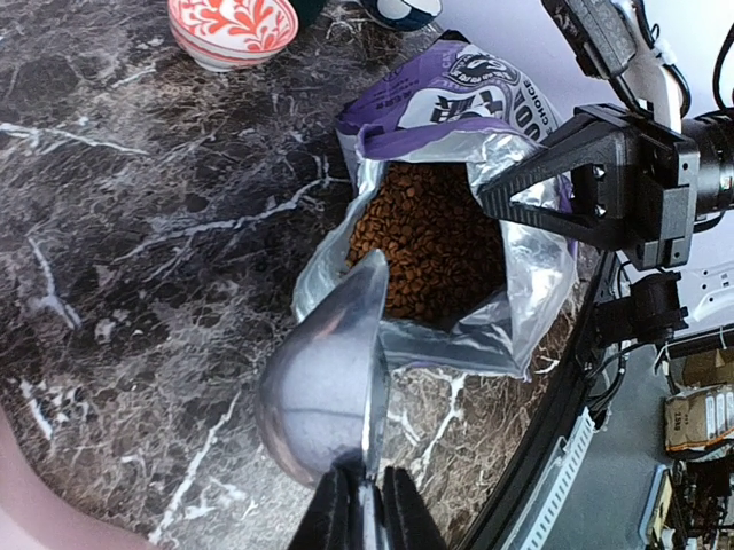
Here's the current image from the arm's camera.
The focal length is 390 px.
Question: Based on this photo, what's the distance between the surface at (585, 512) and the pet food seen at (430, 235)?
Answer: ~17.4 in

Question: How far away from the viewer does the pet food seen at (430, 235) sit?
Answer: ~11.3 in

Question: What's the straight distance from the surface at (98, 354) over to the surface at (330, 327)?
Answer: ~7.4 in

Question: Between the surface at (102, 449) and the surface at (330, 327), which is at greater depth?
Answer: the surface at (102, 449)

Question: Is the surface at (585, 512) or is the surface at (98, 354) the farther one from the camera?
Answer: the surface at (585, 512)

